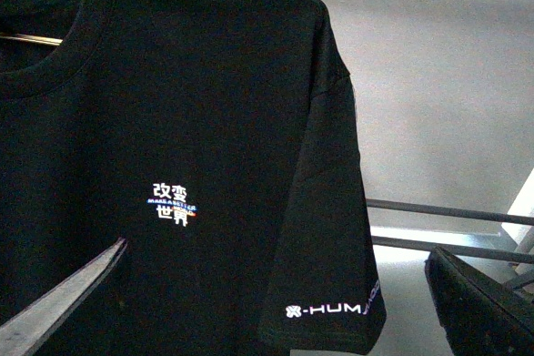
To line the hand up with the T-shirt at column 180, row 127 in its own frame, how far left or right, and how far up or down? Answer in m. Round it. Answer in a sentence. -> It's 0.06 m left and 0.04 m down in the gripper's frame.
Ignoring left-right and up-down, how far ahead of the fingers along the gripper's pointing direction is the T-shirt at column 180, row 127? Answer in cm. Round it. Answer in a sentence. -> Measured along the approach axis, the fingertips are short of the T-shirt at column 180, row 127 by 20 cm.
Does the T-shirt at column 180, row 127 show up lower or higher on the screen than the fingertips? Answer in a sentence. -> The T-shirt at column 180, row 127 is higher in the picture.
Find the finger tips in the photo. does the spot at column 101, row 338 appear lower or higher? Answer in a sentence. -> The spot at column 101, row 338 is lower in the photo.
